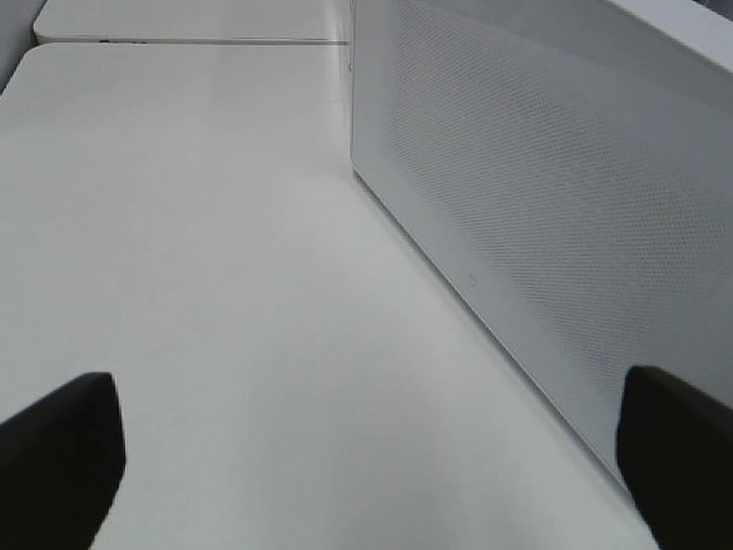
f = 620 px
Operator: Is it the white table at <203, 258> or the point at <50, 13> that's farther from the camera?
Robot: the point at <50, 13>
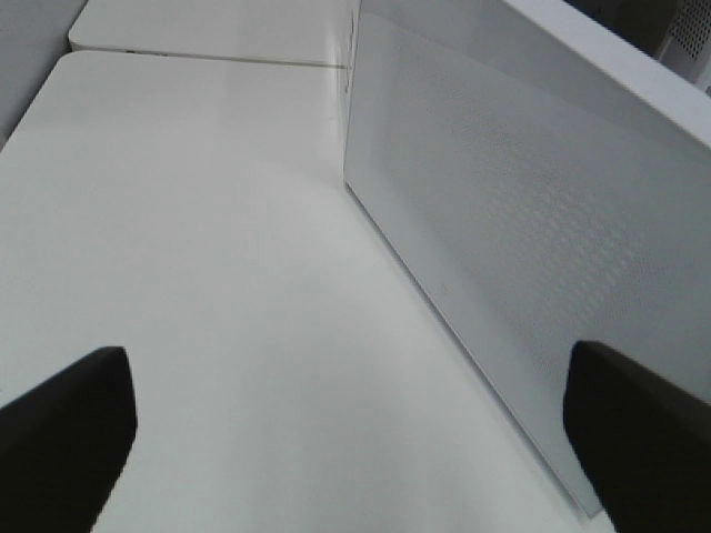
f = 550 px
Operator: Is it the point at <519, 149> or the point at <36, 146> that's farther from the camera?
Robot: the point at <36, 146>
